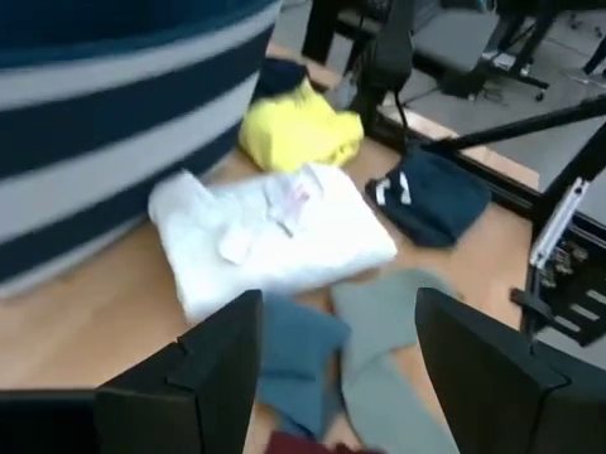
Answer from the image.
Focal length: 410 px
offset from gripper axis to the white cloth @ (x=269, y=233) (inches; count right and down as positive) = [-2, 4]
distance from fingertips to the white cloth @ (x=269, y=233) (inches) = 14
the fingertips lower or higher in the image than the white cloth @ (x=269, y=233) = lower
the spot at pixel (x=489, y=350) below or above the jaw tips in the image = below
